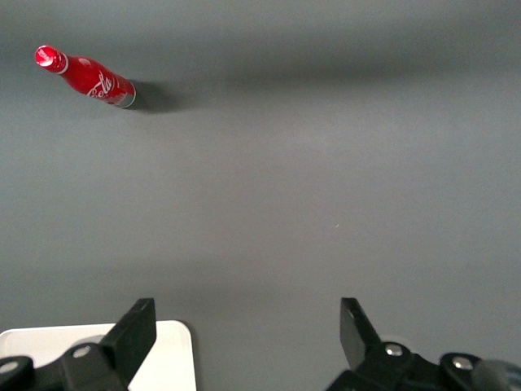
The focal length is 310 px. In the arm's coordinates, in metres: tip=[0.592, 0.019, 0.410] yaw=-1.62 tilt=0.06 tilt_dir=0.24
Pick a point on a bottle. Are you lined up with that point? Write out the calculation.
Bottle: pixel (85, 75)
Spot straight below the gripper: (264, 209)
Offset right in the image ≈ -0.243 m
Offset up in the image ≈ 0.206 m
Image right, in the arm's axes = (cos(yaw), sin(yaw)) = (cos(-1.62), sin(-1.62)) = (-0.049, -0.999)
Image up, in the arm's axes = (-sin(yaw), cos(yaw)) = (0.999, -0.049)
Move = offset right × image right + offset up × image up = -0.243 × (-0.049, -0.999) + 0.206 × (0.999, -0.049) = (0.218, 0.233) m
New position = tip + move = (0.592, 0.019) + (0.218, 0.233) = (0.810, 0.252) m
Distance to move = √(0.218² + 0.233²) = 0.319 m
Lined up (within 0.02 m)? 0.319 ≥ 0.02, so no
